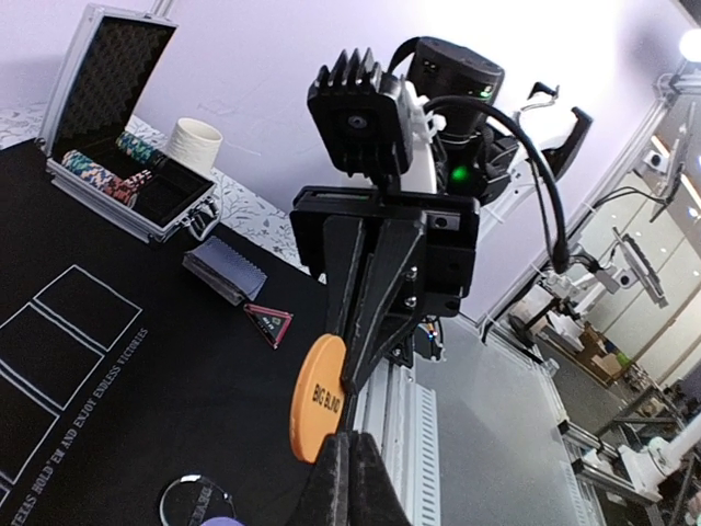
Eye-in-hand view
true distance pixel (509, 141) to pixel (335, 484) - 30 centimeters
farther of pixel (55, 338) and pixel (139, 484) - pixel (55, 338)
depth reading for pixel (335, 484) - 7 centimeters
